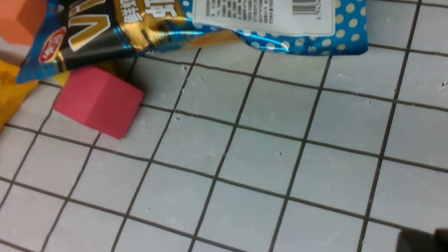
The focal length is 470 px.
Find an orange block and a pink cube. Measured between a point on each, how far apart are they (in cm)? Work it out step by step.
Orange block: pixel (17, 3), depth ~ 35.6 cm
Pink cube: pixel (96, 99), depth ~ 29.4 cm
Difference in the image plane ~ 10.8 cm
Depth difference = 35.6 - 29.4 = 6.2 cm
Straight-line distance = sqrt(difference in the image plane**2 + depth difference**2) = sqrt(10.8**2 + 6.2**2) = 12.5 cm
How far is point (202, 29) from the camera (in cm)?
29.1
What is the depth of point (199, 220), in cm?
29.0
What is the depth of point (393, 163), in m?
0.282
